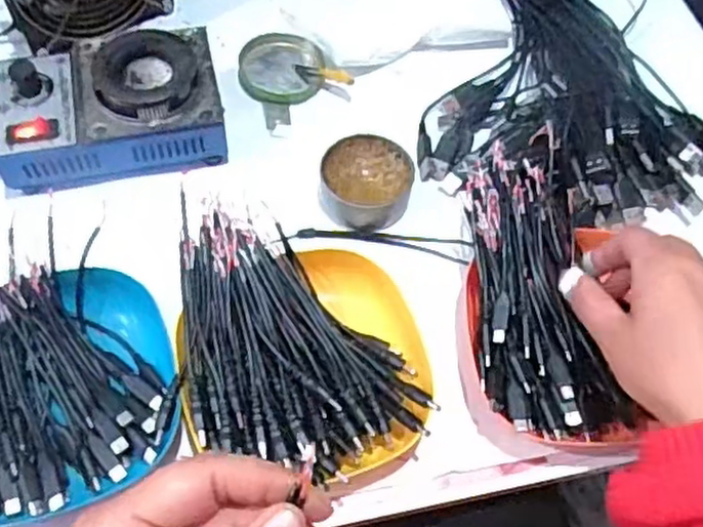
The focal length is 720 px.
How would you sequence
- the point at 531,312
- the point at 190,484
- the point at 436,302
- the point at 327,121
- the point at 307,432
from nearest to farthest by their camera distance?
the point at 190,484
the point at 307,432
the point at 531,312
the point at 436,302
the point at 327,121

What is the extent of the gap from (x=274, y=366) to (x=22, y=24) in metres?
0.34

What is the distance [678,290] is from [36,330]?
1.161 feet

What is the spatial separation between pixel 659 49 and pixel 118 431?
49.5cm

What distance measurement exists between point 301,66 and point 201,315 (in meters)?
0.24

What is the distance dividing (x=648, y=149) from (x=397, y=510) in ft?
0.99

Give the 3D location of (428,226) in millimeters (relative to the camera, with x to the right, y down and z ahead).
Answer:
(54, -26, 498)

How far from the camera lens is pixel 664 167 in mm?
504

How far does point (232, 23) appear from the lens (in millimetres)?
592

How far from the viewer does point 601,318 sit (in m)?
0.38

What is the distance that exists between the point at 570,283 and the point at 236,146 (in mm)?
254

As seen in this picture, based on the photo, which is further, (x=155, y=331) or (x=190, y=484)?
(x=155, y=331)

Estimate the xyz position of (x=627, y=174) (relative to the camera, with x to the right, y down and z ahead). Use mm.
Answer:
(189, -61, 492)

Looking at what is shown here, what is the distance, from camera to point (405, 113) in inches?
21.71

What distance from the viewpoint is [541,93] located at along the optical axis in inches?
20.34

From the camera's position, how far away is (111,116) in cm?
47.8

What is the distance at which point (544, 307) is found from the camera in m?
0.42

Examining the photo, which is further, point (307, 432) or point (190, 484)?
point (307, 432)

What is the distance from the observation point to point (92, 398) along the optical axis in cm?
41.1

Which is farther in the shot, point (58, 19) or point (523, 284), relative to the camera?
point (58, 19)

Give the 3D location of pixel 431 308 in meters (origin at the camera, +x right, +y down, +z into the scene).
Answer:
(0.052, 0.029, 0.468)

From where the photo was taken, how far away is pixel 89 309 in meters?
0.44

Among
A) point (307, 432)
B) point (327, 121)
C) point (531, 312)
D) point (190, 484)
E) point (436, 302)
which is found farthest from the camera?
point (327, 121)
